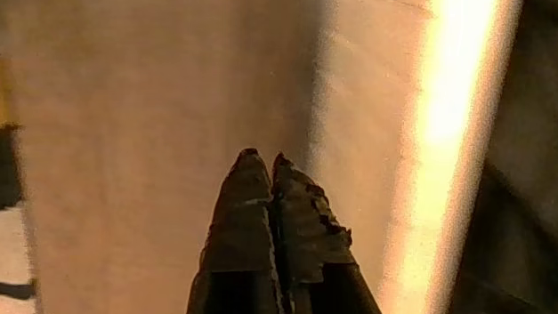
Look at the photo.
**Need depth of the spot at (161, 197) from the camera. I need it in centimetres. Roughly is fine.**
61 centimetres

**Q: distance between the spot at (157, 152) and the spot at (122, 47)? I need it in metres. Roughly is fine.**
0.11 metres

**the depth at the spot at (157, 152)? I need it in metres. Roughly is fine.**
0.59 metres

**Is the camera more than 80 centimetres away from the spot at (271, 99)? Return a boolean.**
False

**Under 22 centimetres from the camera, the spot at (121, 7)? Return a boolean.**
False

